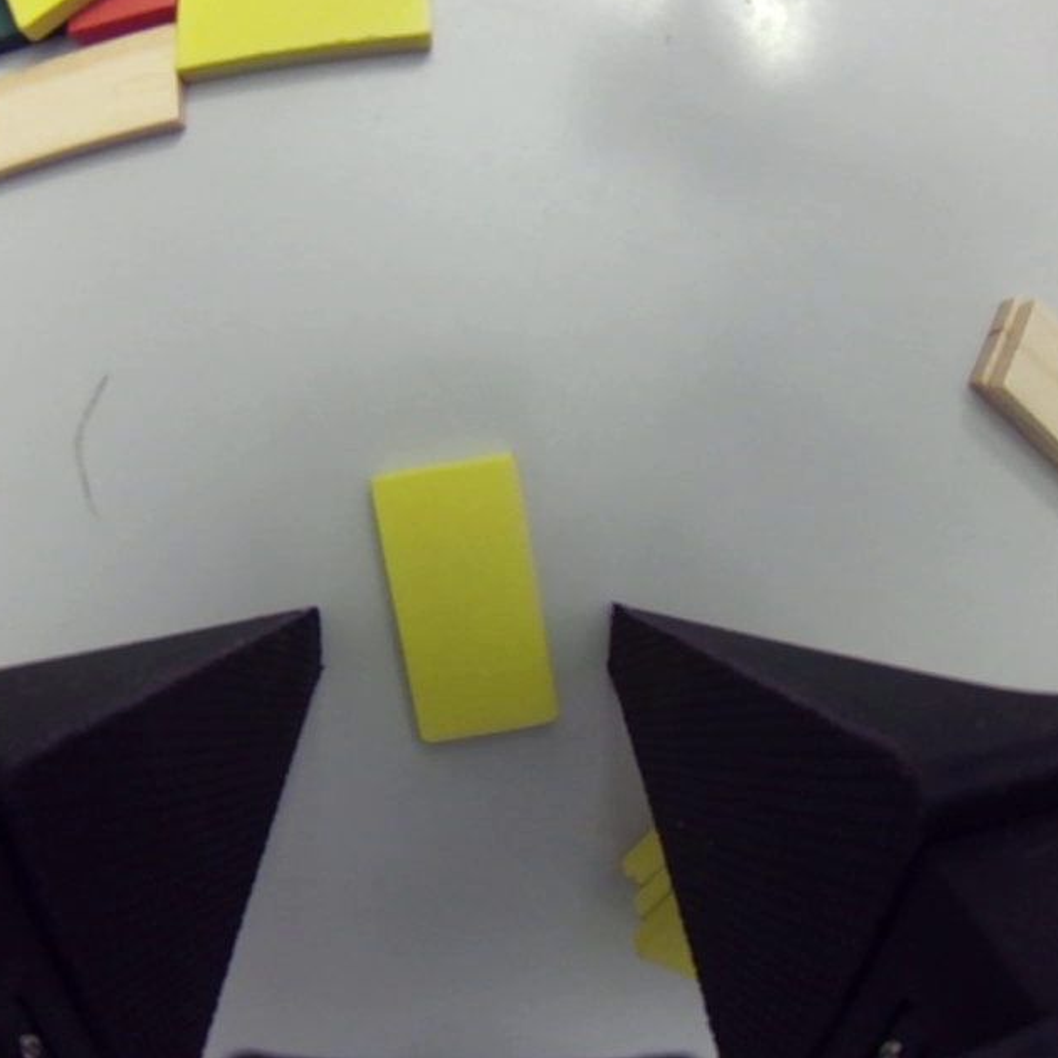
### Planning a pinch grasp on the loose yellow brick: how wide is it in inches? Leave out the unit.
0.8

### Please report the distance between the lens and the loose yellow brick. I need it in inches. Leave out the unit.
4.4

